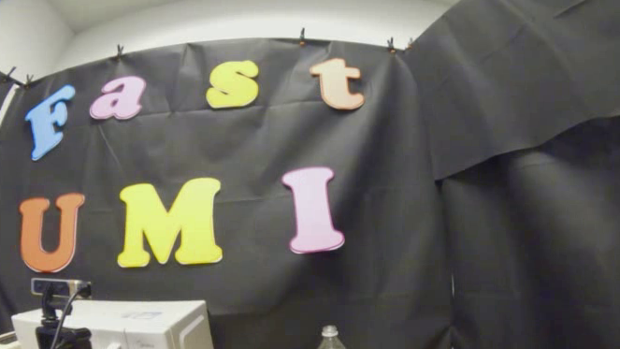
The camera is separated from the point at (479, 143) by 81 centimetres.
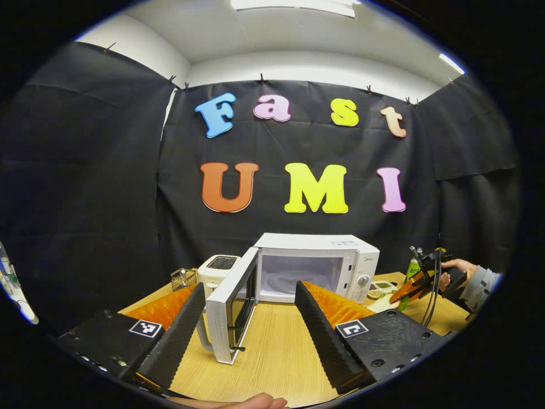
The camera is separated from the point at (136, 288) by 65 centimetres.
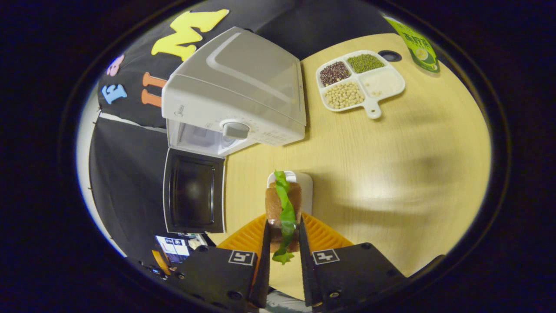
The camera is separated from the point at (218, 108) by 15 centimetres.
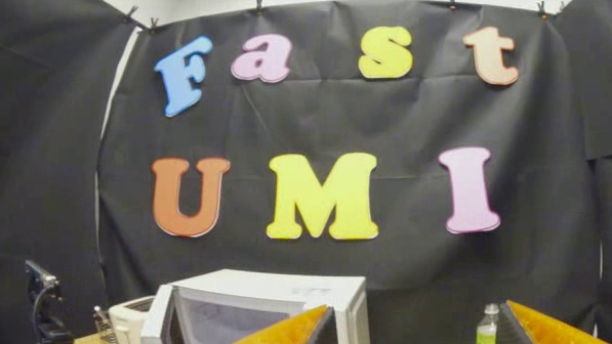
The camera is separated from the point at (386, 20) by 119 centimetres.
